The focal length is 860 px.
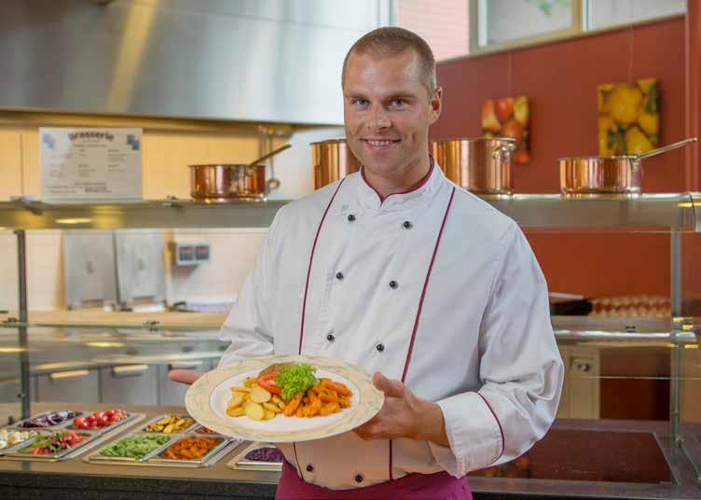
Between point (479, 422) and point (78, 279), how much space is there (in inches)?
157

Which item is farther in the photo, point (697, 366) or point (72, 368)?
point (72, 368)

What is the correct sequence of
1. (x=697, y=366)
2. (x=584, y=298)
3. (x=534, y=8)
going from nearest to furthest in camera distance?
(x=697, y=366), (x=584, y=298), (x=534, y=8)

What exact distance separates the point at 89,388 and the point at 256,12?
265cm

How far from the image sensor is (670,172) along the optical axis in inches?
203

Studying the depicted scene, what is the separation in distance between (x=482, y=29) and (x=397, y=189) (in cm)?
517

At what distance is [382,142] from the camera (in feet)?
5.37

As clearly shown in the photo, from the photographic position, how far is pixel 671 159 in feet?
16.8

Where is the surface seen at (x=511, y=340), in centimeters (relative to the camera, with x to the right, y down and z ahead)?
(31, 17, 164)

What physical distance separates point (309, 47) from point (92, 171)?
324 centimetres

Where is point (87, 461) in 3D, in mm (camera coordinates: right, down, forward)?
(-765, 613, 2504)

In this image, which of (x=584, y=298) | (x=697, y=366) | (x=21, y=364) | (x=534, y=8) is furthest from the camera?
(x=534, y=8)

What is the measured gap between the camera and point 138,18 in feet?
16.5

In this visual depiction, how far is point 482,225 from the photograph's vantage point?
173cm

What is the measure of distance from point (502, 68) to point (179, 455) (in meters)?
4.62

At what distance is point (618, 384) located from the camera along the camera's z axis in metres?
4.35

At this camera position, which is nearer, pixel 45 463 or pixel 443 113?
pixel 45 463

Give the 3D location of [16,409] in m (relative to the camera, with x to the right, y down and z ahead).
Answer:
(-1.16, 0.55, 2.99)

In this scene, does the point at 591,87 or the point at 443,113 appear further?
the point at 443,113

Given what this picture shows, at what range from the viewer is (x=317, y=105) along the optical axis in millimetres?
5672

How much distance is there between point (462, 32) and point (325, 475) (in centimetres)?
579

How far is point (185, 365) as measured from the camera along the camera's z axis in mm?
2959

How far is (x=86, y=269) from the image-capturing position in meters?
5.13
